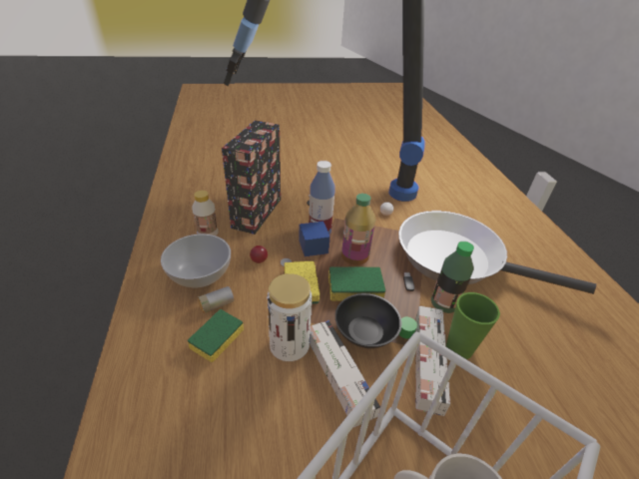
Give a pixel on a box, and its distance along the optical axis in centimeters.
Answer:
[339, 368], 63.9 centimeters

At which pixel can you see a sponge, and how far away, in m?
[355,281], 0.798 m

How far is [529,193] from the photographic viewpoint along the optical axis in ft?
6.899

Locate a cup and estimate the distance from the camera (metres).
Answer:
(468, 329), 0.642 metres

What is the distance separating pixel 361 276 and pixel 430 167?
2.012 feet

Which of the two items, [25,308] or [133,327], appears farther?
[25,308]

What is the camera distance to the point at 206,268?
0.843 metres

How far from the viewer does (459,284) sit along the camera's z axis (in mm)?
734

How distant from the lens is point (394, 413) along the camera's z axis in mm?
607

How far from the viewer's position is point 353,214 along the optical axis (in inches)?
32.06

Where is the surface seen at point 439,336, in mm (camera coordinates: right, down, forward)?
(213, 173, 691)

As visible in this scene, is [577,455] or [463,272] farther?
[463,272]

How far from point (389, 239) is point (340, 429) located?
2.033ft

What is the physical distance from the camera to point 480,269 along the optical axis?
0.884m

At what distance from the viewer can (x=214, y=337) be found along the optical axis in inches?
26.85

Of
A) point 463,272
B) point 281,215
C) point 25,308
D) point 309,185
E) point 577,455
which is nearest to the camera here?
point 577,455

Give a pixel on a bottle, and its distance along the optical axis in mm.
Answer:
(321,196), 877 mm

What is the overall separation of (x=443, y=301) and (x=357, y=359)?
0.703ft

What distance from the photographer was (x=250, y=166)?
2.724 ft

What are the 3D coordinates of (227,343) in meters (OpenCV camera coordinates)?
(-0.164, 0.185, 0.690)

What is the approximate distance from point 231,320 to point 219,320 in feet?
0.071
